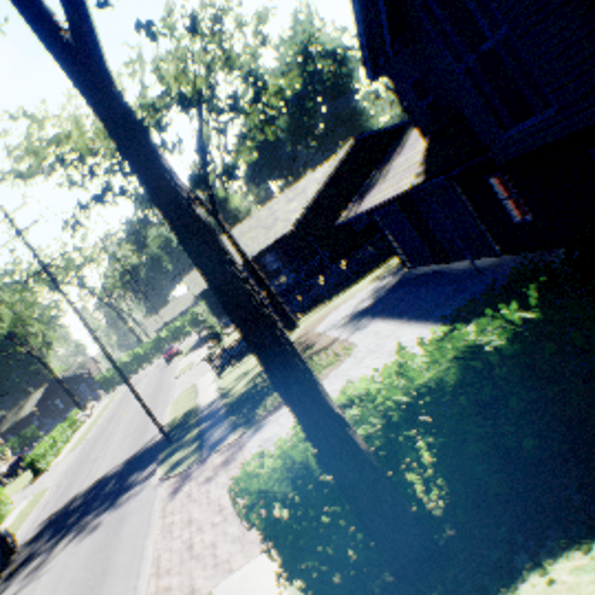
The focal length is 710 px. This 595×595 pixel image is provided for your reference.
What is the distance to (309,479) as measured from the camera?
9.11 m

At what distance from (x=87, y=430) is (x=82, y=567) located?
4521 centimetres

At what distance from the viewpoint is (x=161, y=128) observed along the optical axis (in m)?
39.8

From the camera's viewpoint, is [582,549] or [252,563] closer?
[582,549]

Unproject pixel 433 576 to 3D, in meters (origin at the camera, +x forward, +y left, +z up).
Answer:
(8.74, -1.63, -3.48)

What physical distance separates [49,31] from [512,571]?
8599 mm

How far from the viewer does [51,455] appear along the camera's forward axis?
5598cm

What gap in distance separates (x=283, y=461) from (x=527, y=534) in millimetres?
3116

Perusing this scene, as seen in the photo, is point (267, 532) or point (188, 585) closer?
point (267, 532)

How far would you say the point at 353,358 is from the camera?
918 inches

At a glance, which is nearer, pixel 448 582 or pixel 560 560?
pixel 560 560

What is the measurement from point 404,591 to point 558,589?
81.8 inches

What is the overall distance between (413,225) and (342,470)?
2133cm

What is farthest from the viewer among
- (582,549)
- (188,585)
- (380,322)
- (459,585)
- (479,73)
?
(380,322)

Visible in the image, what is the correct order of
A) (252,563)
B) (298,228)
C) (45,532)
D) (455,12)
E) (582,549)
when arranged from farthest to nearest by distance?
(298,228) > (45,532) > (455,12) > (252,563) > (582,549)

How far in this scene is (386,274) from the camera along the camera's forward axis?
3609 centimetres

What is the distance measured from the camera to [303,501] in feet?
30.2

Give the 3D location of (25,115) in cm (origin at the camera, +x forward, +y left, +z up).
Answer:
(3906, 1541, 1004)

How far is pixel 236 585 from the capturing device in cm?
1177

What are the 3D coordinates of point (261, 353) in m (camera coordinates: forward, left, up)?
(8.84, 0.50, -0.74)

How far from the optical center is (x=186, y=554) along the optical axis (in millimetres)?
14881

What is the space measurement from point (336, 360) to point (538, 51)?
1247 cm

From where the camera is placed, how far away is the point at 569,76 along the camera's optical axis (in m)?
14.0
